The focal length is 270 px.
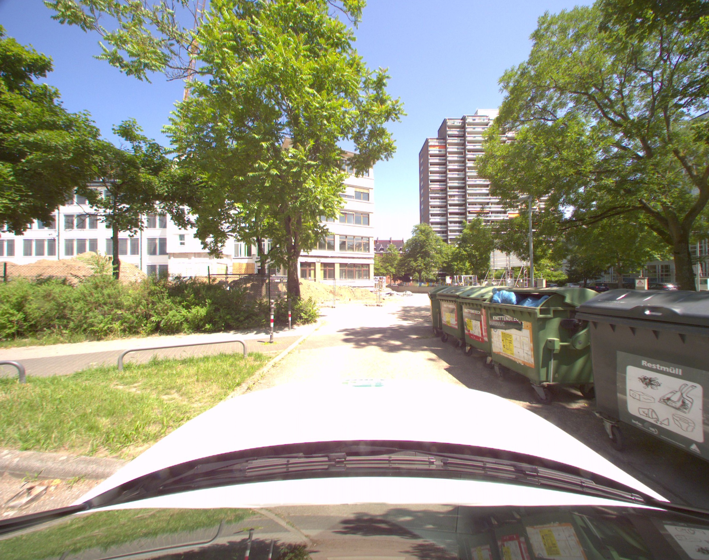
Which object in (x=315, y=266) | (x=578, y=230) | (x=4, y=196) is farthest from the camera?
(x=315, y=266)

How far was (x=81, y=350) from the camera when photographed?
5.62 m

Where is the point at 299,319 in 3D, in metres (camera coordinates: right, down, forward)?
(-2.22, 1.50, 9.87)

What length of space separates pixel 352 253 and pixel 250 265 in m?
16.2

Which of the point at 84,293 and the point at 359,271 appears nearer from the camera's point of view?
the point at 84,293

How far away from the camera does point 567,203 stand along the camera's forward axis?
1115 centimetres

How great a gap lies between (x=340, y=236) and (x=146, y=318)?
33.8 meters

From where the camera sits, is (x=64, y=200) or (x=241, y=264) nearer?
(x=64, y=200)

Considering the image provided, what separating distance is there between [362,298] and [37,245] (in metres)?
54.8

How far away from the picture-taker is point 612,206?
12.6m

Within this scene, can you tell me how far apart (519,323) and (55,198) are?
13.8 m

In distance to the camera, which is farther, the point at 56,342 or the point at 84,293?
the point at 84,293

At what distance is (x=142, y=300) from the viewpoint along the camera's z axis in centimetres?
788

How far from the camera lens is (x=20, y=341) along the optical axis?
665 cm

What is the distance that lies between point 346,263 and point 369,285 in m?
5.14

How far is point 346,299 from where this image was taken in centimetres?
2544

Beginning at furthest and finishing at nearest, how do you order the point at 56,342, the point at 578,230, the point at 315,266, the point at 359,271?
1. the point at 359,271
2. the point at 315,266
3. the point at 578,230
4. the point at 56,342

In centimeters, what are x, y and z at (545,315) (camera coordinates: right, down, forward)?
(232, 46, 331)

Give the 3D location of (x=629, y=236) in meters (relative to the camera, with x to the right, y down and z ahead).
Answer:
(14.62, -2.25, 14.37)

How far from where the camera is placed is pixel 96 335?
23.9 ft

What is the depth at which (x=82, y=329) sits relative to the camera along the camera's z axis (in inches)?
287

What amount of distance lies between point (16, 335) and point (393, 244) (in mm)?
57481

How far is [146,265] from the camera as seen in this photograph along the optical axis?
41682 millimetres
